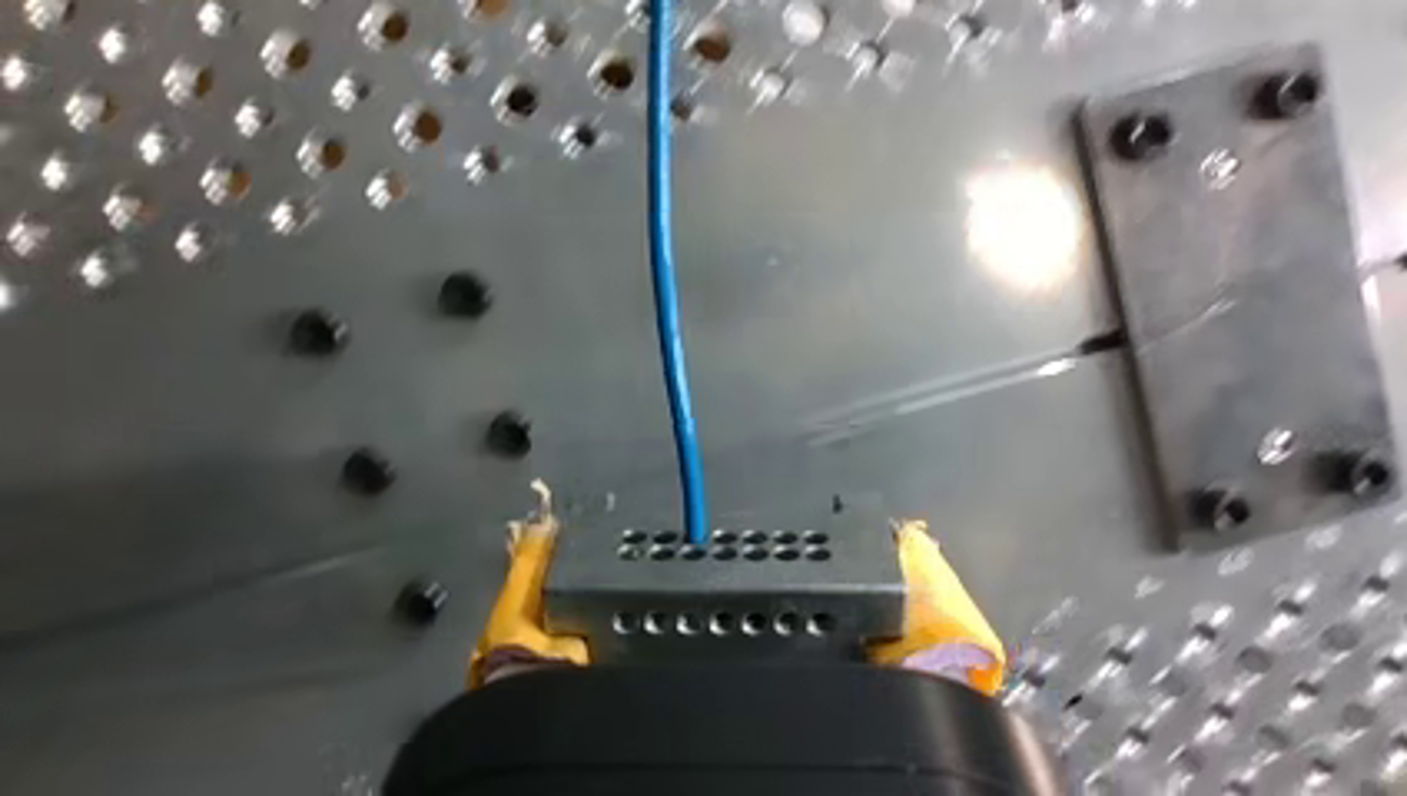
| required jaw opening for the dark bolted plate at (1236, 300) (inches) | 1.9 |
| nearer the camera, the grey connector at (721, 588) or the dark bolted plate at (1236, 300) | grey connector |
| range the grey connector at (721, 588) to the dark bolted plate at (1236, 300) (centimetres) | 15.2 |
